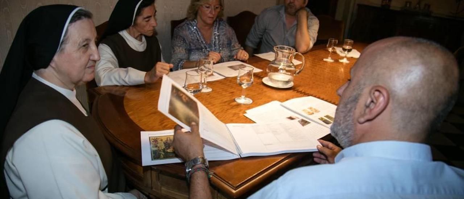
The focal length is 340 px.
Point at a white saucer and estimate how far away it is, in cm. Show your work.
Location: (273, 85)
Opposite edges: (262, 81), (292, 86)
Apparent span = √((292 - 262)² + (86 - 81)²) = 30 px
True span ≈ 13.4 cm
Distance from the camera = focal length × true span / apparent span = 340 × 13.4 / 30 = 151.9 cm
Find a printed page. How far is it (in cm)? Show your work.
Location: (166, 150)
Opposite edges: (141, 144), (238, 157)
Apparent span = √((238 - 141)² + (157 - 144)²) = 98 px
True span ≈ 28.1 cm
Distance from the camera = focal length × true span / apparent span = 340 × 28.1 / 98 = 97.5 cm
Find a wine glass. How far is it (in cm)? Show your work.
Location: (244, 84)
Opposite edges: (243, 104), (246, 66)
Apparent span = √((246 - 243)² + (104 - 66)²) = 38 px
True span ≈ 14.5 cm
Distance from the camera = focal length × true span / apparent span = 340 × 14.5 / 38 = 129.7 cm
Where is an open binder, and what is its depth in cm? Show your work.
Location: (230, 132)
Opposite edges: (142, 132), (319, 143)
Apparent span = √((319 - 142)² + (143 - 132)²) = 177 px
True span ≈ 52.0 cm
Distance from the camera = focal length × true span / apparent span = 340 × 52.0 / 177 = 99.9 cm
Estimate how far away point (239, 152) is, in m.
0.973
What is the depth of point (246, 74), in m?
1.342
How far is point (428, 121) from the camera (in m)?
0.747
